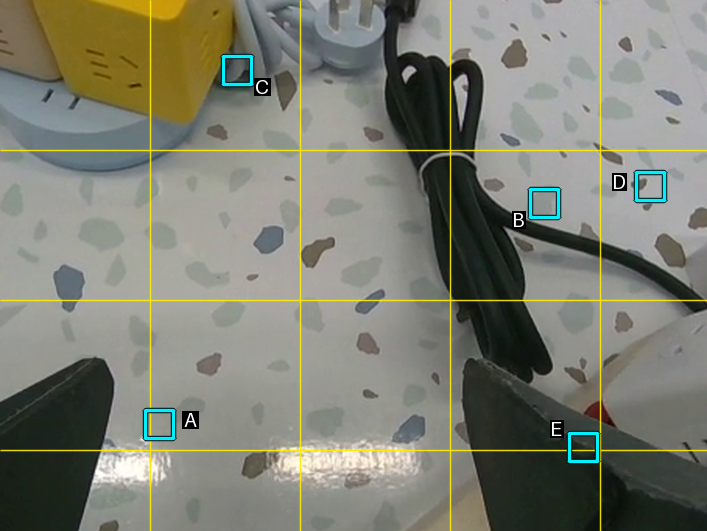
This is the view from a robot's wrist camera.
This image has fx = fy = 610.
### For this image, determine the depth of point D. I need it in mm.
324 millimeters

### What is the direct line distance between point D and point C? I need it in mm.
220 millimeters

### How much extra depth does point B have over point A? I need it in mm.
78 millimeters

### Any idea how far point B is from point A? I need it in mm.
209 millimeters

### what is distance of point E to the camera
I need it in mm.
90 millimeters

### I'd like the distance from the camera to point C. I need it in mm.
293 millimeters

